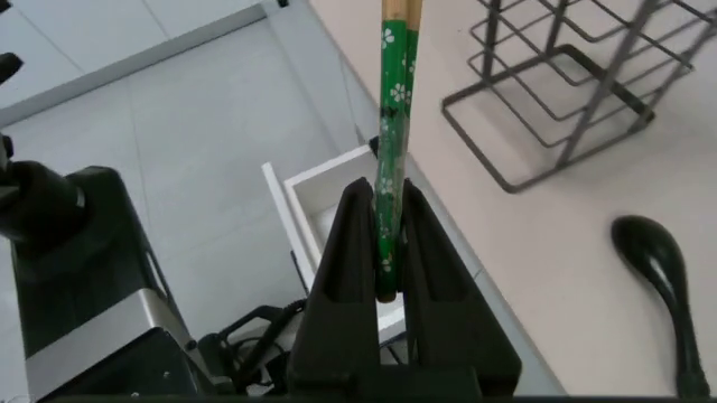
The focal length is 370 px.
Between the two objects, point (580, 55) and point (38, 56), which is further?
point (38, 56)

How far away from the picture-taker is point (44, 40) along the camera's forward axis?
1.520 metres

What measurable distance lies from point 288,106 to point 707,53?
4.305 feet

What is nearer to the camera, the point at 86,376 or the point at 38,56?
the point at 86,376

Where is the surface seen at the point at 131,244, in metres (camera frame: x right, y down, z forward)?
(-0.258, 0.050, 0.417)

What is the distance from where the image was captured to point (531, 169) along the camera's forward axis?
32.2cm

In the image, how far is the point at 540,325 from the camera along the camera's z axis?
0.270 meters

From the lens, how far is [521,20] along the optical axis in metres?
0.411

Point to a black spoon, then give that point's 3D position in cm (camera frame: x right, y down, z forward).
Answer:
[655,263], at (21.3, 4.5, 25.7)

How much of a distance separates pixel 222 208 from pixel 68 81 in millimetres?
1114

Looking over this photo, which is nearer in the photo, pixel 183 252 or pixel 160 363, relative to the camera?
pixel 160 363

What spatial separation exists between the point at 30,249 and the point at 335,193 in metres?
0.492

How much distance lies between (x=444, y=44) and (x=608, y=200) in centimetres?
23.5

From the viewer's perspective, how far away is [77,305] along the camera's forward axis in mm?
391

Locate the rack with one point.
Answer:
(549, 105)

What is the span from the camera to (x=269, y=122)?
1.475 m

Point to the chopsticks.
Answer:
[396,101]

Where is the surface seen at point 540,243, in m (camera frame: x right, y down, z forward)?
(0.150, 0.035, 0.297)

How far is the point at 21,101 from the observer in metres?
1.705

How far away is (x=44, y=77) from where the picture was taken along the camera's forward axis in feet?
5.407
